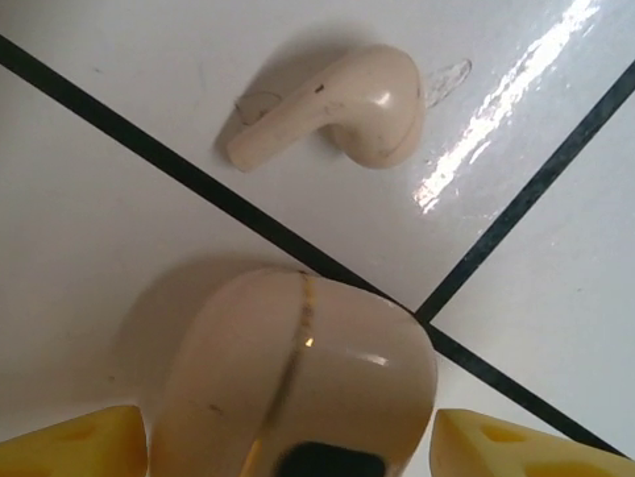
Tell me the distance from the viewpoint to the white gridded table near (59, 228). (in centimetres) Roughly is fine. Roughly 9 centimetres from the viewpoint.
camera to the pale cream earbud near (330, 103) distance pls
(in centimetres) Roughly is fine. Depth: 8 centimetres.
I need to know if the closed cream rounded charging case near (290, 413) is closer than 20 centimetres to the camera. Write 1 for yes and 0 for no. 1
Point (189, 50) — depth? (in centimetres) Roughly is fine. Approximately 8 centimetres.
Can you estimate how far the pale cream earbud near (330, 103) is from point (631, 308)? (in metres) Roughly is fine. roughly 0.08 metres
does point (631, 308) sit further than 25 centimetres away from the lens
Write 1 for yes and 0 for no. 0
